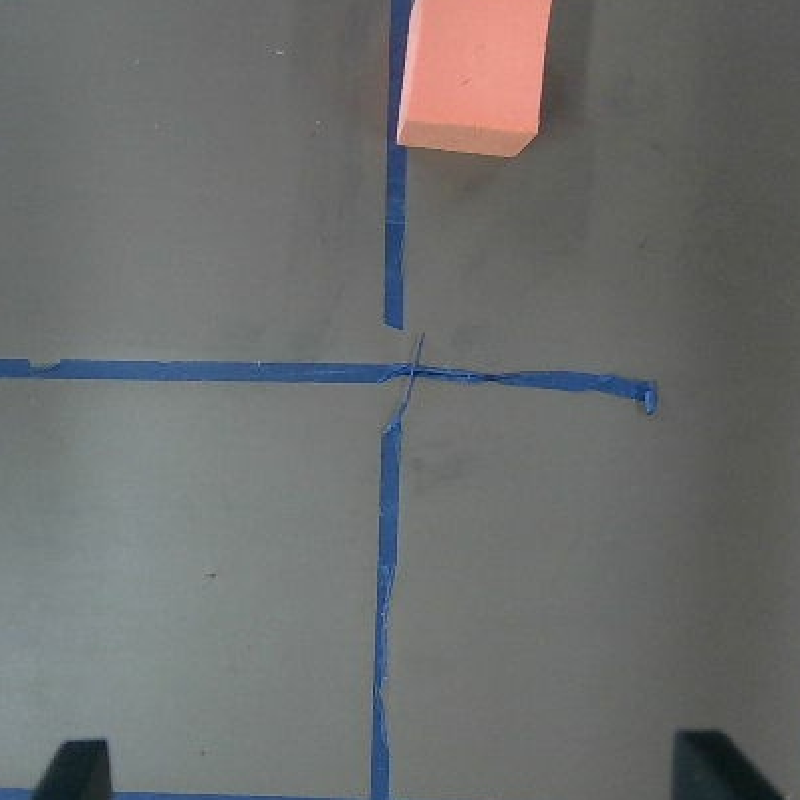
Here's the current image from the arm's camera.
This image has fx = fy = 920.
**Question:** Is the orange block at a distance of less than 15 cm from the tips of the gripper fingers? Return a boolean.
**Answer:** false

